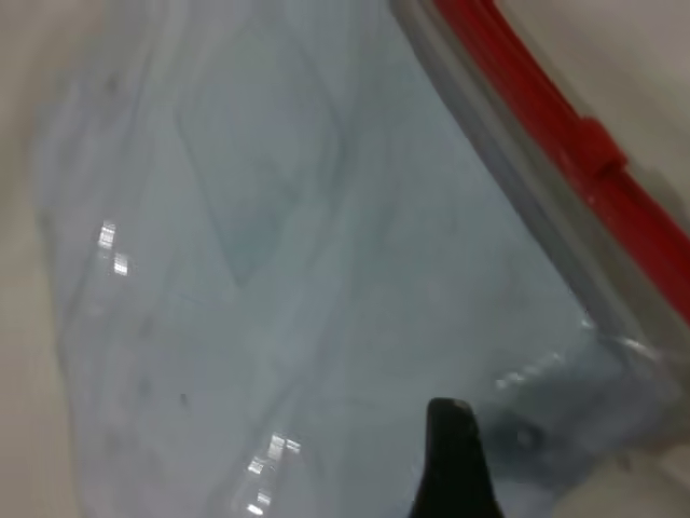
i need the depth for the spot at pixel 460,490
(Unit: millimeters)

93 millimeters, roughly.

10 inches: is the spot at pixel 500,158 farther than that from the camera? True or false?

False

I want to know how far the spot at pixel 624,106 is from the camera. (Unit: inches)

About 5.9 inches from the camera.

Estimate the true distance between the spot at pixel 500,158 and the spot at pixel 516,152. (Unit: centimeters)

0.4 centimeters or so.

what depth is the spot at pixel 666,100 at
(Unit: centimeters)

14.5 centimeters from the camera.

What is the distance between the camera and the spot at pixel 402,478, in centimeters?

Maybe 17.1 centimeters.

